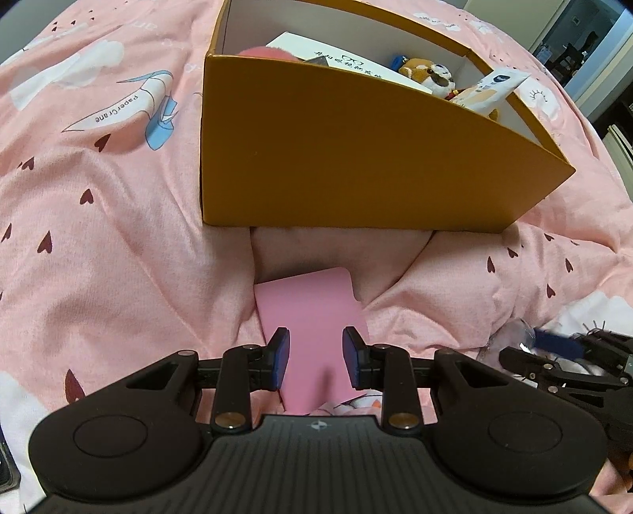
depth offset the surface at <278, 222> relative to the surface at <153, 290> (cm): 4.1
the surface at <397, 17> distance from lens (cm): 23.2
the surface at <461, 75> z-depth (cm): 30.1
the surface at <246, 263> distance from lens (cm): 20.3
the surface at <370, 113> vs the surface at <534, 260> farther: surface at <534, 260>
